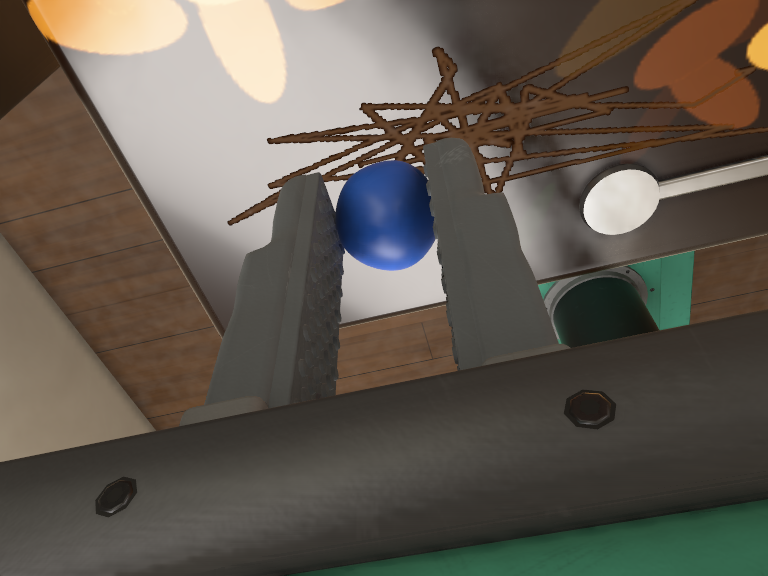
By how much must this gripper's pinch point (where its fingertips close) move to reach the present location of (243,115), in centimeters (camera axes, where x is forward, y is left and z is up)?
(23.4, 8.8, 8.5)

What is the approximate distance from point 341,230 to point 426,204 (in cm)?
2.1

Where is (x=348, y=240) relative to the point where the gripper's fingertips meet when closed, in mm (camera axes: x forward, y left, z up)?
(-7, 8, -12)

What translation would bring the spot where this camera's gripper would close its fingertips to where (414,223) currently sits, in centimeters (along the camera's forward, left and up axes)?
(-1.2, -0.8, -0.9)

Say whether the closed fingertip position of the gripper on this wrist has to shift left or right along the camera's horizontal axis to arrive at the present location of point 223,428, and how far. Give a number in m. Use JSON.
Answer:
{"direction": "left", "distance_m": 0.018}

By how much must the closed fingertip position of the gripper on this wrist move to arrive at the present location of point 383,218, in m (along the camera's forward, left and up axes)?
(-0.014, 0.000, -0.008)

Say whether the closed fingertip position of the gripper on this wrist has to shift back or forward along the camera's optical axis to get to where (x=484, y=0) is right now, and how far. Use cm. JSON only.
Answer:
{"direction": "forward", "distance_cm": 19.7}

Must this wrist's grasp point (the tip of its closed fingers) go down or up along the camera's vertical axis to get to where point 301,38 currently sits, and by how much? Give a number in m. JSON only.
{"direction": "up", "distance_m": 0.122}

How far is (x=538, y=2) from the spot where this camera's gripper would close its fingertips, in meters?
0.258

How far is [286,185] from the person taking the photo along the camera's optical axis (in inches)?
5.68

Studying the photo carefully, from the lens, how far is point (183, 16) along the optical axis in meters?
0.348

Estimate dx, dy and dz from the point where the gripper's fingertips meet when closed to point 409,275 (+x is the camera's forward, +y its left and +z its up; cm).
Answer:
(31.7, -2.0, -1.4)

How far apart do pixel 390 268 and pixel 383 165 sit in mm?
24

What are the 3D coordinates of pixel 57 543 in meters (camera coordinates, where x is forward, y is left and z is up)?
(0.063, 0.034, -0.026)

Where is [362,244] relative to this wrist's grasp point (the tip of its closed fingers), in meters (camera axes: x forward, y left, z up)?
(-0.010, 0.004, -0.013)

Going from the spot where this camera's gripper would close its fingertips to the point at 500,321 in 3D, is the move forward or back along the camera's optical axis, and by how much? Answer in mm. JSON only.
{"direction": "back", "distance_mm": 62}

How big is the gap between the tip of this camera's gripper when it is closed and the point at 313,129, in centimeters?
25.8

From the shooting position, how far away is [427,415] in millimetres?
64

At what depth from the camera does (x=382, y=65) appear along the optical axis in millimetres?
368

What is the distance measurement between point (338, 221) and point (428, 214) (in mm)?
21
